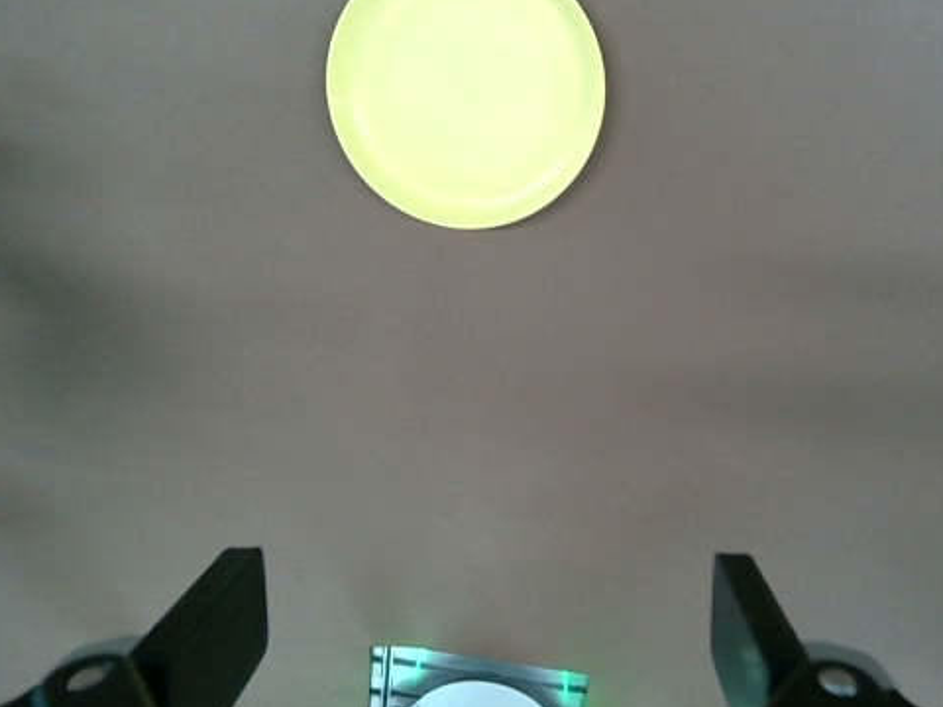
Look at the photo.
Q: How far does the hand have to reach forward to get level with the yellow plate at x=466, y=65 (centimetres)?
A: 36.6 centimetres.
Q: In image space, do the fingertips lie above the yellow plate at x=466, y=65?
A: No.
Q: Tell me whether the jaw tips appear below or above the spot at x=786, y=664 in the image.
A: Above.
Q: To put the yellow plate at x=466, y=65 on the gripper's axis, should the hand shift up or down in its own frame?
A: Up.
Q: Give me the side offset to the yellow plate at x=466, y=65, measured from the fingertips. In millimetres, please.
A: Left by 40 millimetres.
